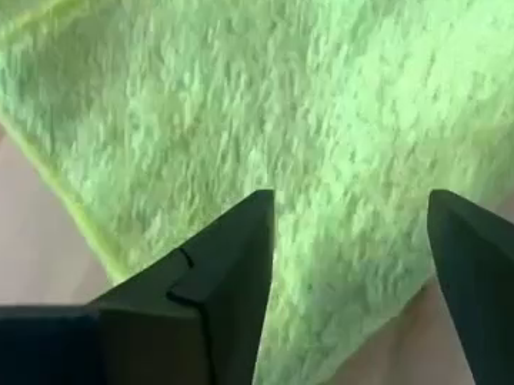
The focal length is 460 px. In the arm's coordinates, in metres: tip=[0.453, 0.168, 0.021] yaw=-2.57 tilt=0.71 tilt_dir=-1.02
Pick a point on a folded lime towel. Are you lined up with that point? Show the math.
Folded lime towel: at (300, 72)
Going straight down, the gripper lands at: (350, 230)
Gap right in the picture ~ -0.014 m
Gap up in the picture ~ 0.045 m
Picture right, in the arm's axes = (cos(yaw), sin(yaw)) = (cos(-2.57), sin(-2.57)) = (-0.841, -0.541)
Picture up, in the arm's axes = (-sin(yaw), cos(yaw)) = (0.541, -0.841)
Move = gap right * picture right + gap up * picture up = -0.014 * (-0.841, -0.541) + 0.045 * (0.541, -0.841) = (0.036, -0.030) m
New position = tip + move = (0.453, 0.168) + (0.036, -0.030) = (0.489, 0.138) m
Length of the move = sqrt(0.036**2 + (-0.030)**2) = 0.047 m
Lined up (within 0.02 m)? 0.047 >= 0.02, so no
